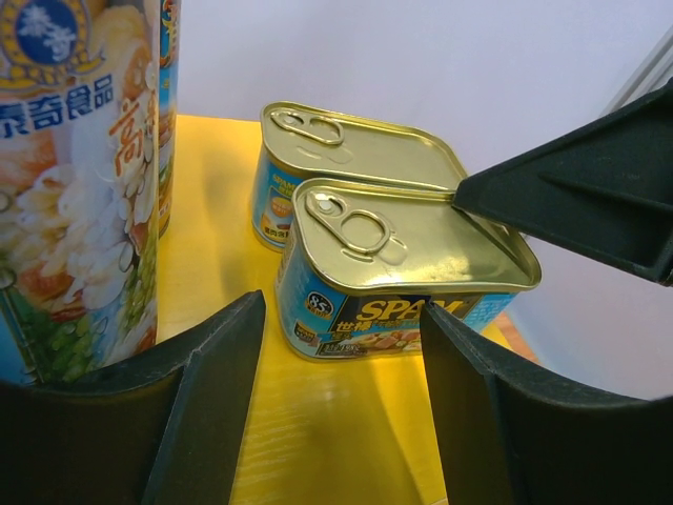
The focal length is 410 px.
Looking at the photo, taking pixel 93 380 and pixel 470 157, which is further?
pixel 470 157

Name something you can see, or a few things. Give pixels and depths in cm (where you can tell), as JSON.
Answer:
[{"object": "counter", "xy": [315, 452], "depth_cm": 13.5}, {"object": "slim can", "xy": [73, 188]}]

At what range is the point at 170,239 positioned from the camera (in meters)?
0.177

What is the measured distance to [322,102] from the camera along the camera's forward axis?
17.97 inches

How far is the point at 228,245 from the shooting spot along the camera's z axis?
0.185 m

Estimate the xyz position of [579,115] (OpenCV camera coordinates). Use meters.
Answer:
(0.362, -0.216, 0.621)

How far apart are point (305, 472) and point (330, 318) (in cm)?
5.0

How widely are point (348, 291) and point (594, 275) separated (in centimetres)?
69.5

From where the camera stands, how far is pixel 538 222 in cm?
15.6

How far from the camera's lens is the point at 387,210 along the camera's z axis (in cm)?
15.1

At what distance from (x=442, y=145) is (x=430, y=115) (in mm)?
340

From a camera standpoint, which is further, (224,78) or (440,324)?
(224,78)

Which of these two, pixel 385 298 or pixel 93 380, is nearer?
pixel 93 380

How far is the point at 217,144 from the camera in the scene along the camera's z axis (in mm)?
235

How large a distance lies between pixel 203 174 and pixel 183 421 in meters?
0.162

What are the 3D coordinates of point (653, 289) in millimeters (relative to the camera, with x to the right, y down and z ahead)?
(460, 50, 601)

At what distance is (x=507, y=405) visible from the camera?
70 mm

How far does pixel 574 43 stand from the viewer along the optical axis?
1.716 feet
